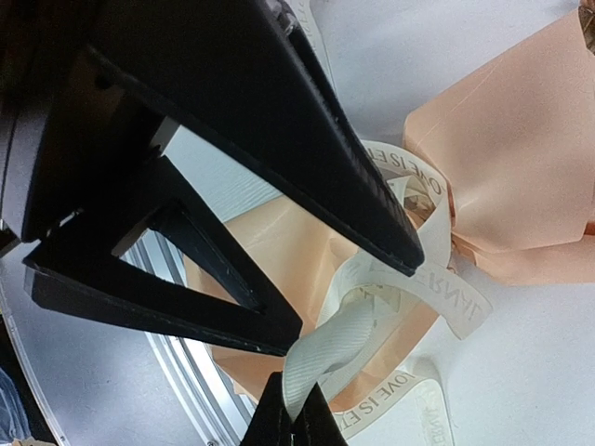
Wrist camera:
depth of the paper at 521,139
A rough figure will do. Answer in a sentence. I'd say 0.12 m.
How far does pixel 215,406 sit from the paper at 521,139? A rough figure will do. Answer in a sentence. My estimate is 0.32 m.
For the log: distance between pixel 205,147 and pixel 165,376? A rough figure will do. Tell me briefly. Roughly 0.24 m.
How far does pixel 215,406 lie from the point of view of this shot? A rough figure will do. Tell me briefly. 0.28 m from the camera.
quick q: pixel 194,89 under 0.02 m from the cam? no
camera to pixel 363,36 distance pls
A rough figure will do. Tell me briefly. Close to 0.22 m.
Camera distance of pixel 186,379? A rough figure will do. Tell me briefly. Around 0.28 m.
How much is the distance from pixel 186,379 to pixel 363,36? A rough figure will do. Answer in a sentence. The distance is about 0.35 m.
